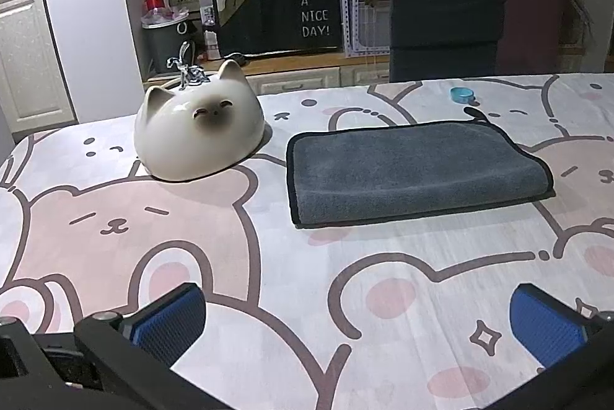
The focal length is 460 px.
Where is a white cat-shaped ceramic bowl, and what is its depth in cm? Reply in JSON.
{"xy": [201, 131], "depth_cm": 53.8}
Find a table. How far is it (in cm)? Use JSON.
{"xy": [296, 285], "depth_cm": 42.0}
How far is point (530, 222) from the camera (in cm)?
48.4
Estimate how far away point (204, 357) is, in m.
0.352
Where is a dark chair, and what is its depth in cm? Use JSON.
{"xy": [445, 18], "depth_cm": 133.1}
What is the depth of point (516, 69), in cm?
213.9
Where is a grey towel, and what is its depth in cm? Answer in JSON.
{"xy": [414, 171], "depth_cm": 54.4}
